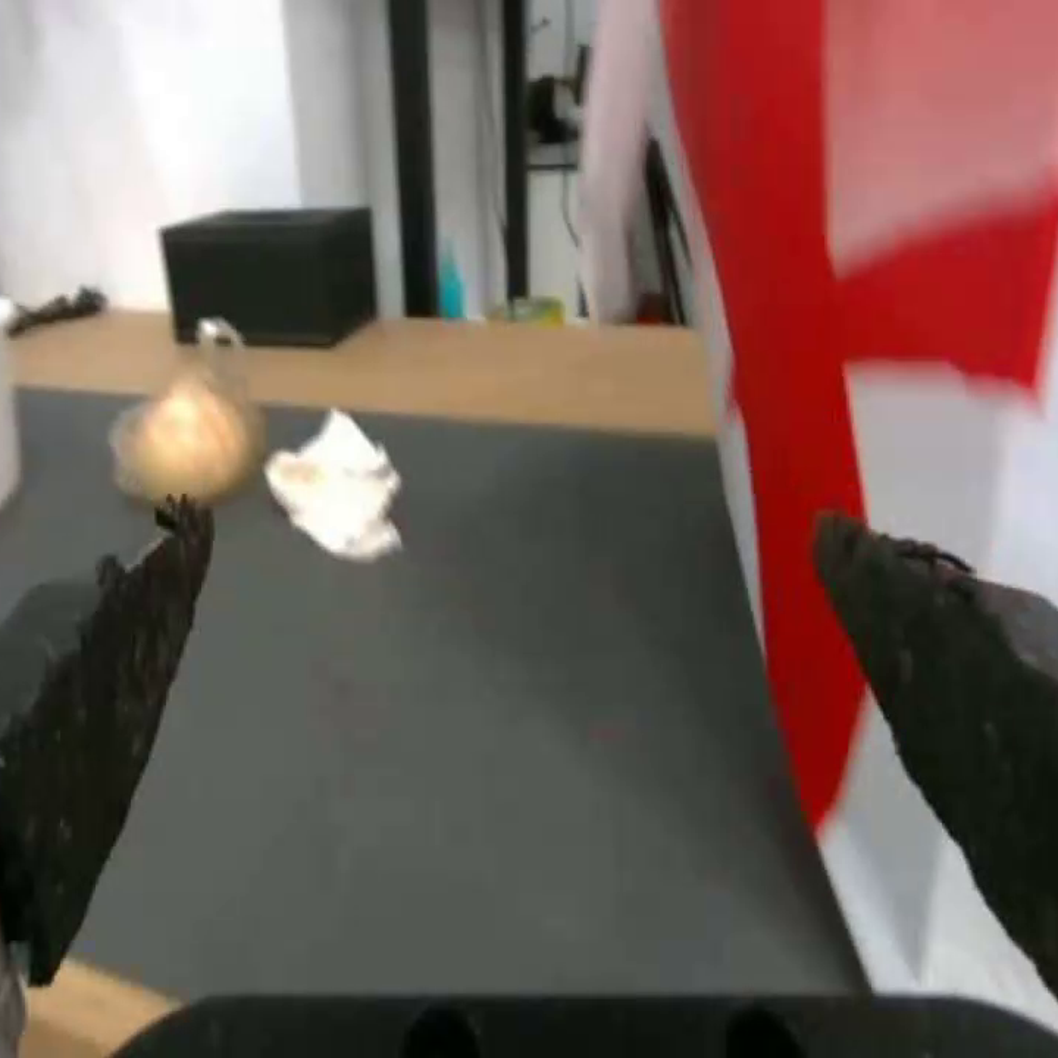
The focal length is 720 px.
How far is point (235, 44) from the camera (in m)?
0.828
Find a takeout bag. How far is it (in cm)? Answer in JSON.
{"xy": [920, 296], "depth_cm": 14.7}
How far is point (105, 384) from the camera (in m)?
0.715
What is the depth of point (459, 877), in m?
0.248
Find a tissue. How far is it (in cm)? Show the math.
Location: (337, 487)
Edge pixels: (299, 528), (389, 461)
Apparent size = sqrt((389 - 299)**2 + (528 - 461)**2) = 112 px
Physical size ~ 6.8 cm
Distance from the camera = focal length * physical size / apparent size = 720 * 6.8 / 112 = 43.7 cm
